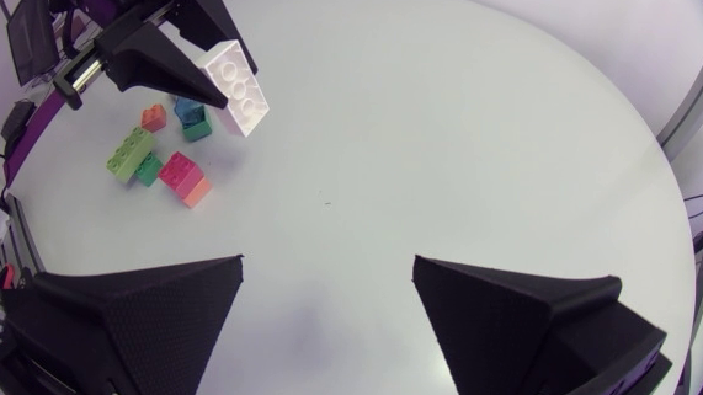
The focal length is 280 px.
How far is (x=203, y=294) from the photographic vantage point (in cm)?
7.8

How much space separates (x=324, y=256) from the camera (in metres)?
0.220

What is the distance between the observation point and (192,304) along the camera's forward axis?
7.1 centimetres

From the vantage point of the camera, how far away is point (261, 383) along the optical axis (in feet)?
0.556

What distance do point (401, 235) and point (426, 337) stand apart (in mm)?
86

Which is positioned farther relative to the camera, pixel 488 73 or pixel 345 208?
pixel 488 73

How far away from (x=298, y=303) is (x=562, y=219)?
26.6 centimetres

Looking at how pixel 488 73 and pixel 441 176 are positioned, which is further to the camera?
pixel 488 73

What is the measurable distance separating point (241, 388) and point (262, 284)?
3.48 inches

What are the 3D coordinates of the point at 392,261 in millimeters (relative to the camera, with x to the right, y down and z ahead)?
(33, 51, 217)

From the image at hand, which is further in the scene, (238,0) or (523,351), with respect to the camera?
(238,0)

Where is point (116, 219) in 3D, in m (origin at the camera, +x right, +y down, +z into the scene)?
(-0.264, 0.027, 0.234)

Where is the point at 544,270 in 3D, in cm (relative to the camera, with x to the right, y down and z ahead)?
(17.8, 6.7, 20.7)

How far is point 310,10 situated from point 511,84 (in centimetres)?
37.7

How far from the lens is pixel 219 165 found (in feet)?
0.871

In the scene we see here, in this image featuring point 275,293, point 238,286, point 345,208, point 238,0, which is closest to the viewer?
point 238,286

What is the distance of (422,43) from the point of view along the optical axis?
0.374 m

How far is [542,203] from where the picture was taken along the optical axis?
0.784 ft

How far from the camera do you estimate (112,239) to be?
0.223m

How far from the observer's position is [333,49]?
1.188ft

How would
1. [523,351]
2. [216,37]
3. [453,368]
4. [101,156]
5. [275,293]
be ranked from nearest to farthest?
[523,351]
[453,368]
[216,37]
[275,293]
[101,156]

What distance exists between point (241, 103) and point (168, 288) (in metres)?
0.138

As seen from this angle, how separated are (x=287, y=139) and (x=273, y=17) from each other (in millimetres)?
327
